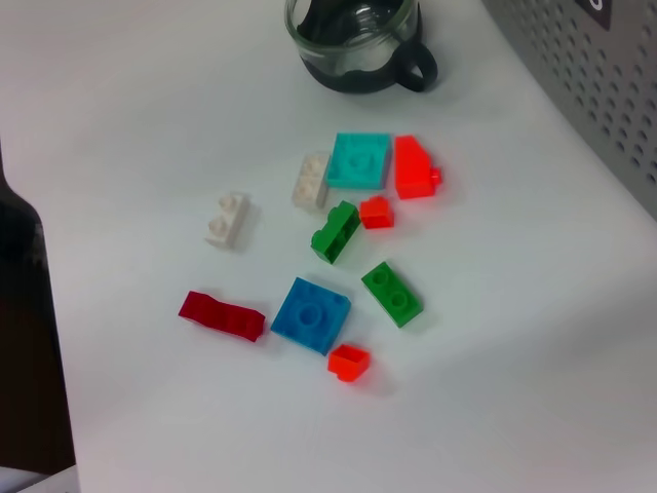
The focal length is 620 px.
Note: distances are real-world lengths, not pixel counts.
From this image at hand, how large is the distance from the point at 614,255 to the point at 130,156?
0.30m

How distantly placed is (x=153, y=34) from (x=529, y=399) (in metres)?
0.36

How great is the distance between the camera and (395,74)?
0.36m

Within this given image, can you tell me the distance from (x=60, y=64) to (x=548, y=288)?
39.0cm

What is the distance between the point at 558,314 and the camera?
29.2 centimetres

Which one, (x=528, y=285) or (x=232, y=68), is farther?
(x=232, y=68)

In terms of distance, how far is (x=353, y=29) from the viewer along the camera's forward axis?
39.0cm

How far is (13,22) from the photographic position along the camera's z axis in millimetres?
515

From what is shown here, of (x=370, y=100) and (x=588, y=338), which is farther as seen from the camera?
(x=370, y=100)

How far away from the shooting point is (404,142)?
34.0cm

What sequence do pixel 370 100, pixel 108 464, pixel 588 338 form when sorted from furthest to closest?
1. pixel 370 100
2. pixel 108 464
3. pixel 588 338

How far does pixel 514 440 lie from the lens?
0.28 m

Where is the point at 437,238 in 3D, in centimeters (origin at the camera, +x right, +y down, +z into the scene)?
(5.4, -0.6, 32.6)

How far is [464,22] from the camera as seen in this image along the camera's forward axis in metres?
0.38

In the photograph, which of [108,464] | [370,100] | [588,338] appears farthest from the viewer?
[370,100]

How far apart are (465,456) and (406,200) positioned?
0.14 metres

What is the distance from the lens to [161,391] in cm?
33.6

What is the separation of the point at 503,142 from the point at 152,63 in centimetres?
25.6

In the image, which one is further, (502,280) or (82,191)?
(82,191)

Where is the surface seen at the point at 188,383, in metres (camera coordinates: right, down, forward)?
(-0.078, 0.071, 0.334)

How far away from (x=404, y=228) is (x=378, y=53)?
0.10 m

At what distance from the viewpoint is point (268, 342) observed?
0.33 m

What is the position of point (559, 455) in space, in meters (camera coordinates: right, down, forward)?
(0.096, 0.088, 0.269)
